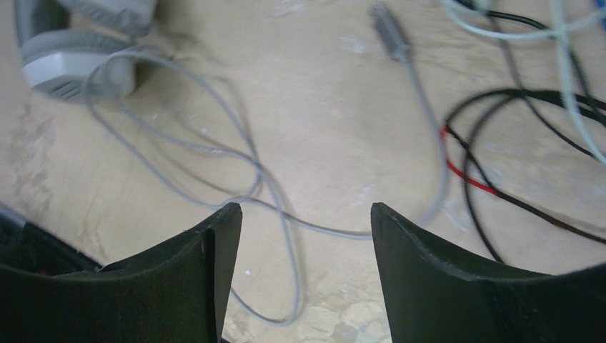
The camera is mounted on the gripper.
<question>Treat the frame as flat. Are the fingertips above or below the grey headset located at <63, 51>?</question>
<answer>In the frame, the fingertips are below the grey headset located at <63, 51>.</answer>
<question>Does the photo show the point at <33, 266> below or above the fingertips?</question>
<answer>The point at <33, 266> appears below the fingertips in the photo.</answer>
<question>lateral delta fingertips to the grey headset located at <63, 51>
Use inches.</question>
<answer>Best guess: 8.3 in to the left.</answer>
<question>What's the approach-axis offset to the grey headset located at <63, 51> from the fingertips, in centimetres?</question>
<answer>17.0 cm more.</answer>
